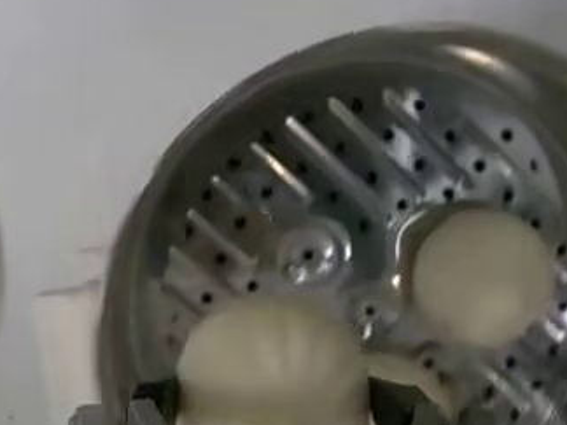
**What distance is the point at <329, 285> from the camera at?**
339mm

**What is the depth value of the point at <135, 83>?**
450mm

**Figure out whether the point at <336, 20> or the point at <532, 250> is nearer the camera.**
the point at <532, 250>

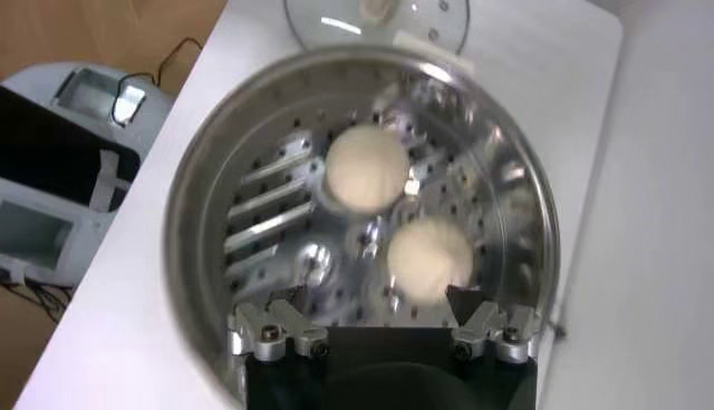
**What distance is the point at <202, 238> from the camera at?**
305mm

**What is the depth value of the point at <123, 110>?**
982mm

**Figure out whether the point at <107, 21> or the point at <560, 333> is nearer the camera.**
the point at <560, 333>

